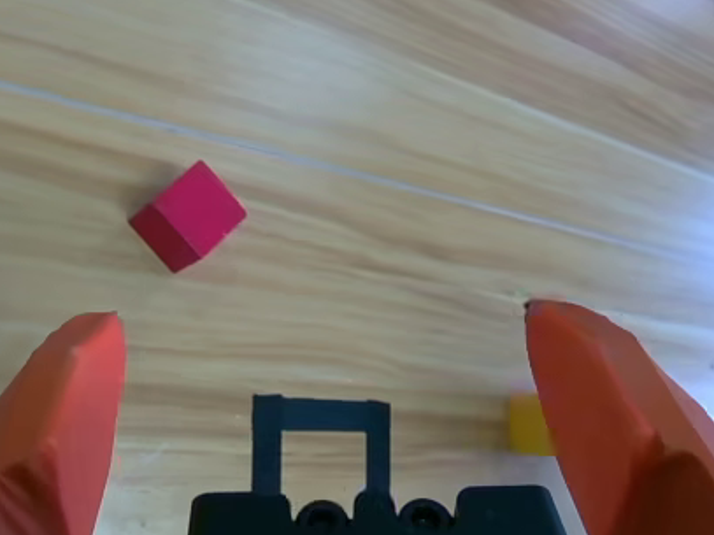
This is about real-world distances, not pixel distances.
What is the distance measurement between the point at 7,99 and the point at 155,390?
174mm

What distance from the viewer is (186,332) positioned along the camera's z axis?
0.39m

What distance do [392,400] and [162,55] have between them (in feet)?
0.86

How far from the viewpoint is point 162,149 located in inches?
15.68

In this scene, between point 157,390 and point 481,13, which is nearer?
point 157,390

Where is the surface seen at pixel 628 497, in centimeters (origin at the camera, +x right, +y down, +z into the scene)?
(4.0, 3.4, 10.5)

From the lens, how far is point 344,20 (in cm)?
50.2

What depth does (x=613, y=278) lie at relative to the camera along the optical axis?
24.84 inches

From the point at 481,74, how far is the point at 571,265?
0.575ft

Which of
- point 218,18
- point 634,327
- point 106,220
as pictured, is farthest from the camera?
point 634,327

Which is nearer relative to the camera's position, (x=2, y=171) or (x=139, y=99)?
(x=2, y=171)

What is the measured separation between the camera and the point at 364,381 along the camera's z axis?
0.45 metres

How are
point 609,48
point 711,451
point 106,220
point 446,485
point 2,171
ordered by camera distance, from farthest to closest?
point 609,48, point 446,485, point 106,220, point 2,171, point 711,451

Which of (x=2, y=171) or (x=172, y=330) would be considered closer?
(x=2, y=171)

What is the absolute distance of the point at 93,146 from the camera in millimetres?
374

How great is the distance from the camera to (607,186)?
2.144 feet

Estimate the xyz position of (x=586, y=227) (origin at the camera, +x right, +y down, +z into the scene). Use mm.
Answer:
(197, -34, 623)

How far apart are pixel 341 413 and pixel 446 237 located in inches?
6.32

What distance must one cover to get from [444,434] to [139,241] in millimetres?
247

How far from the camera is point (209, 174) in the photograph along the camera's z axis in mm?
368

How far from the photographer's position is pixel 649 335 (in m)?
0.65

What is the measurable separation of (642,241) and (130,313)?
49.3 centimetres

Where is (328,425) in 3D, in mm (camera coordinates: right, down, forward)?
(-18, 99, 428)
